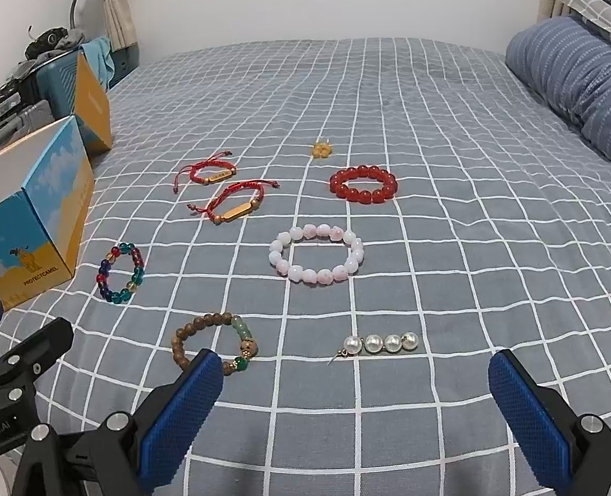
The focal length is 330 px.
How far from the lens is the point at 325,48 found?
3.129 feet

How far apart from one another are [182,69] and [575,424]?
126.0 cm

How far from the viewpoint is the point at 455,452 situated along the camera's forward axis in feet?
0.468

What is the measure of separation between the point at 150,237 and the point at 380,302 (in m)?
0.239

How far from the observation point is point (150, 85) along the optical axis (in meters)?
0.946

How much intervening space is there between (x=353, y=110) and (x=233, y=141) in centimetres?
24.6

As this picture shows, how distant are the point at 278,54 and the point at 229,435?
108.3cm

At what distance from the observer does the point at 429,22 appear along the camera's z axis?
3.013 feet

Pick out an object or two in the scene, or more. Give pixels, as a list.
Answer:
- wooden bead bracelet (214, 350)

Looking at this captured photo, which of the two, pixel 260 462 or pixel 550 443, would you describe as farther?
pixel 260 462

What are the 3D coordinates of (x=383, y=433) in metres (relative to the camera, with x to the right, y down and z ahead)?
(0.040, 0.104, 0.158)

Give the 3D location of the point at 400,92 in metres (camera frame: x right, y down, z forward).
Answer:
(0.207, -0.363, 0.671)

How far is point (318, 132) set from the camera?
19.32 inches

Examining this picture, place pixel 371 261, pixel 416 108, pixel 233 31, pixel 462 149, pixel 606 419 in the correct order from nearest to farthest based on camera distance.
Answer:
pixel 606 419, pixel 371 261, pixel 462 149, pixel 416 108, pixel 233 31

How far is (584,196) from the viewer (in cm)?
30.3

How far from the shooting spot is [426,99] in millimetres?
635

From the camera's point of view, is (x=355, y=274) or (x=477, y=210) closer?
(x=355, y=274)

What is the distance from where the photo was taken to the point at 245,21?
1.028m
